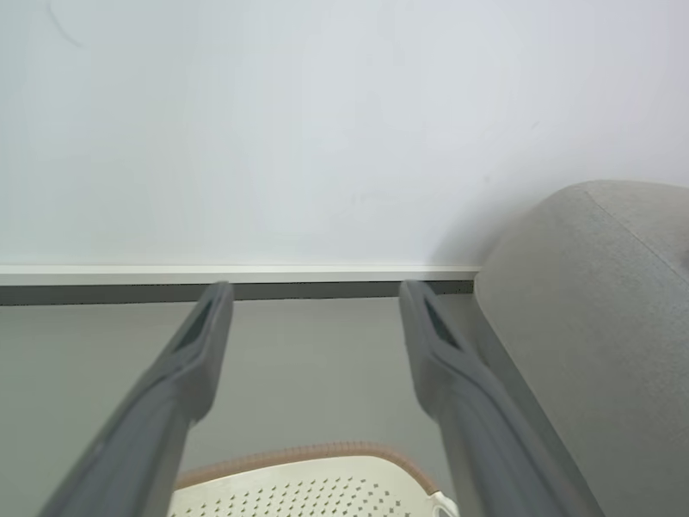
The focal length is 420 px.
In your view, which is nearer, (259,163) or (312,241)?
(259,163)

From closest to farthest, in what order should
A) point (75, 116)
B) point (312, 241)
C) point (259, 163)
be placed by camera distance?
1. point (75, 116)
2. point (259, 163)
3. point (312, 241)

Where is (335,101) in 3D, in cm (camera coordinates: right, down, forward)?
(-1.1, -17.7, 48.6)

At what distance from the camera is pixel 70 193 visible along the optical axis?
44.7 centimetres

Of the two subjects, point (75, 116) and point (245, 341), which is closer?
point (75, 116)

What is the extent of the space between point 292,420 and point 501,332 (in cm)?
30.5

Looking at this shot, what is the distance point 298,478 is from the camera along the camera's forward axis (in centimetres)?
36.4

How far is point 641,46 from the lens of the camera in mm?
573

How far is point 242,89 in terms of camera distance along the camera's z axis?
0.444 meters

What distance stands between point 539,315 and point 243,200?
396mm

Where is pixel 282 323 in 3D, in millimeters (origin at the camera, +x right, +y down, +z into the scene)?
(-94, 100, 630)

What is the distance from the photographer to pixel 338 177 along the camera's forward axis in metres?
0.555

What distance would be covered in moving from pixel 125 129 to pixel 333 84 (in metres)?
0.227

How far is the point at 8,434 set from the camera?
0.394m

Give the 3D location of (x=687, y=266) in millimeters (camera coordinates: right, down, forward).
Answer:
(348, 8, 442)

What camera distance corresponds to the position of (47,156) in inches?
16.32

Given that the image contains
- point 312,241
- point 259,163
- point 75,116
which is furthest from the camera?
point 312,241

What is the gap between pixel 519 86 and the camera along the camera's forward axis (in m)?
0.554

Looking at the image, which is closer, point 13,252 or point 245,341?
point 13,252

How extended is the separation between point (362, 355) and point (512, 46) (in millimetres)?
443

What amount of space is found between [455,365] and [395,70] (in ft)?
1.521

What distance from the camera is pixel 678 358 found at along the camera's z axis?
0.405 meters

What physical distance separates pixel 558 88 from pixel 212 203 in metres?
0.470
